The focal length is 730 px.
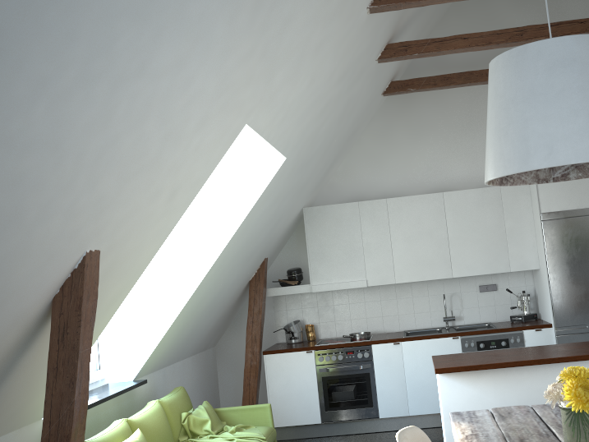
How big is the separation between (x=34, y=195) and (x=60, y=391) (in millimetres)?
1139

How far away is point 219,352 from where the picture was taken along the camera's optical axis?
27.4ft

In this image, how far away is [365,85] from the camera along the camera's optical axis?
678 cm

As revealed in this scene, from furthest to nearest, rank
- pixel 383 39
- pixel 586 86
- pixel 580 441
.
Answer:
pixel 383 39 → pixel 580 441 → pixel 586 86

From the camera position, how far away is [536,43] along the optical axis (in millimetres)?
2783

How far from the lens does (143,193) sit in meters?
3.68

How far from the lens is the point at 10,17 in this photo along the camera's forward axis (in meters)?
2.06

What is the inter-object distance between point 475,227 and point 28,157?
5.69 m

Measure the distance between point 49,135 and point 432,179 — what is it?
5973mm

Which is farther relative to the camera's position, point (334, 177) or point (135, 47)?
point (334, 177)

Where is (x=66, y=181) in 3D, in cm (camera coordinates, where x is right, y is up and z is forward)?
(-89, 15, 293)

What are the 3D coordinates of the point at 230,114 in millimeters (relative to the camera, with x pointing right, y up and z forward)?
(-354, 592, 4071)

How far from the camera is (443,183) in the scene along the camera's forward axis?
8053 millimetres

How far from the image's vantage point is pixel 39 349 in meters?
3.77

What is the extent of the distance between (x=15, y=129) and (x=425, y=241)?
18.6ft

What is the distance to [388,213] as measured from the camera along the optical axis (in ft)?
25.2

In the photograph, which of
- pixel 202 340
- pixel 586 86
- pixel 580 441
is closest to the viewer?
pixel 586 86

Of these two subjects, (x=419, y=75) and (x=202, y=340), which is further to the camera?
(x=419, y=75)

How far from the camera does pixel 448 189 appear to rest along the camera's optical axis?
8.04 m

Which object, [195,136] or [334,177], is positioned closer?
[195,136]

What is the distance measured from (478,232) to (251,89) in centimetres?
411

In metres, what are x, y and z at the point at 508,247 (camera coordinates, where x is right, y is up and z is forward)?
(2.23, -0.28, 7.45)

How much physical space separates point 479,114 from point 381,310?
245 cm
